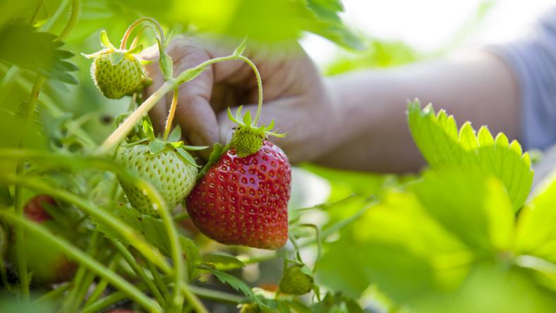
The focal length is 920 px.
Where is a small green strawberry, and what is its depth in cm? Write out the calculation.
Location: (159, 170)
Endpoints: (140, 211), (178, 127)
Apparent size = sqrt((178 - 140)^2 + (211 - 127)^2) = 92 px
Actual size ≈ 3.0 cm
Depth = focal length * actual size / apparent size = 920 * 3.0 / 92 = 30.0 cm
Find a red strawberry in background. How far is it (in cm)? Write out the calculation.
Location: (245, 192)
Endpoints: (235, 244), (257, 114)
Apparent size = sqrt((257 - 235)^2 + (244 - 114)^2) = 132 px
Actual size ≈ 4.7 cm
Depth = focal length * actual size / apparent size = 920 * 4.7 / 132 = 32.8 cm
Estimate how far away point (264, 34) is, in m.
0.188
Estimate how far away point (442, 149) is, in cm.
31.9
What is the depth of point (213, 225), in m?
0.326
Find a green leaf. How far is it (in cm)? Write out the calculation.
Location: (470, 150)
Endpoints: (408, 118), (532, 181)
Apparent size = sqrt((532 - 408)^2 + (181 - 118)^2) = 139 px
Actual size ≈ 4.7 cm
Depth = focal length * actual size / apparent size = 920 * 4.7 / 139 = 31.1 cm
